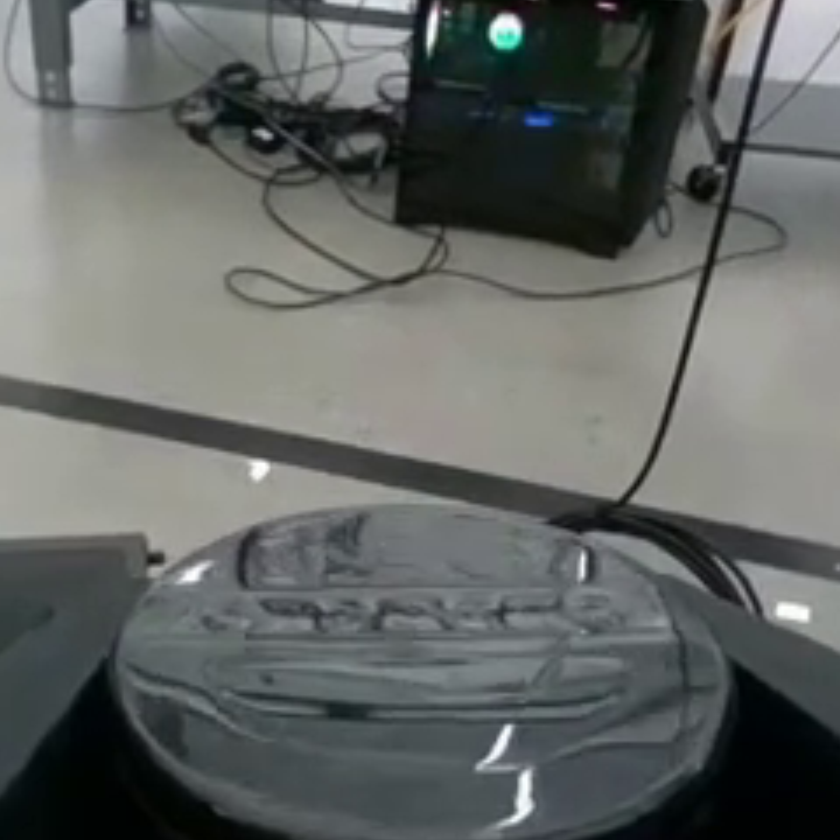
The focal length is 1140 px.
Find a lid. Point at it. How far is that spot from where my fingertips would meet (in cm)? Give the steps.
Where the fingertips would meet: at (388, 620), depth ≈ 10.9 cm
Lid: at (418, 677), depth ≈ 8.2 cm
Forward = object depth - fingertip depth = 8.2 - 10.9 = -2.7 cm
Right of the fingertips ≈ 0.0 cm
Down from the fingertips ≈ 0.0 cm
Total distance = √(forward² + right² + down²) = √((-2.7)² + 0.0² + 0.0²) = 2.7 cm
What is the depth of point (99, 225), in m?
2.15
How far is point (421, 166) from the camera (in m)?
2.14
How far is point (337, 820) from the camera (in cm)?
7.0
